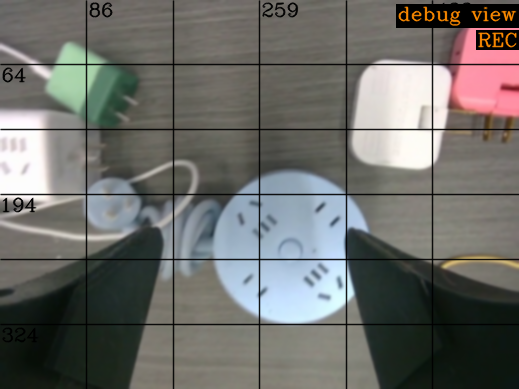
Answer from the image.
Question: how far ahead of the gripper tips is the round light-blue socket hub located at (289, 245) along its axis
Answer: roughly 0.9 inches

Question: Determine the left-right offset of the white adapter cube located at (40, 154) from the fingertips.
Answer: left 5.0 inches

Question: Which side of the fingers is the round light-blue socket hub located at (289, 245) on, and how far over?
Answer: right 0.9 inches

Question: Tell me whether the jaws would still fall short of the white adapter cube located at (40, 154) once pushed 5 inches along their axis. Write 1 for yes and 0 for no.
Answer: 0

